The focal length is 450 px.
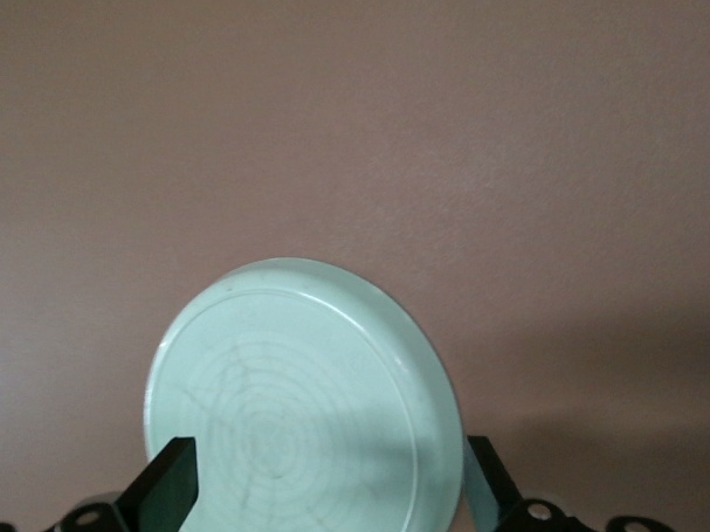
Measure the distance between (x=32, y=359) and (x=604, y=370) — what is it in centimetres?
34.5

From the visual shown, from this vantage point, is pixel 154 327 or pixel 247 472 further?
pixel 154 327

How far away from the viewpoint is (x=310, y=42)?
21.7cm

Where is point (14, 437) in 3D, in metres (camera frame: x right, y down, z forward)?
(-0.242, 0.122, 0.319)

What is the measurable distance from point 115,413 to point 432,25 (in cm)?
27.8

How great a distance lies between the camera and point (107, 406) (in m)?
0.28

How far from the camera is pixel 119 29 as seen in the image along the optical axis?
26.3 centimetres

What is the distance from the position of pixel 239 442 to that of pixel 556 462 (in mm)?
150

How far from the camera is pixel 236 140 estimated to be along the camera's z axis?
0.23 metres

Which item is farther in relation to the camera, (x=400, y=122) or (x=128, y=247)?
(x=128, y=247)

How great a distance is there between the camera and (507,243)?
0.611 ft

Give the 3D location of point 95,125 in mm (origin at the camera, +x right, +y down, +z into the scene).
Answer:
(-157, -85, 275)

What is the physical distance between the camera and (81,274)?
284mm

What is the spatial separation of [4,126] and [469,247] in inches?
12.68

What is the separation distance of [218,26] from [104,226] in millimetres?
134

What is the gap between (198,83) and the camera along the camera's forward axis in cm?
24.3

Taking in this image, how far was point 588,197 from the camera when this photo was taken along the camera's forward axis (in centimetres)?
17.4

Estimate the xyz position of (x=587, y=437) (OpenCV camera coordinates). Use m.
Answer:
(0.093, 0.069, 0.178)

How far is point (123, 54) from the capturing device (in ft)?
0.86

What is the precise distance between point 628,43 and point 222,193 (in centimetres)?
19.1

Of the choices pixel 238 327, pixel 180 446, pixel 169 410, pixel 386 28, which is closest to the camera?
pixel 180 446

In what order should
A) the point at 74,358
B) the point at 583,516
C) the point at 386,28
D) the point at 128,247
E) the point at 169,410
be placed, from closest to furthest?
the point at 583,516 < the point at 386,28 < the point at 169,410 < the point at 128,247 < the point at 74,358
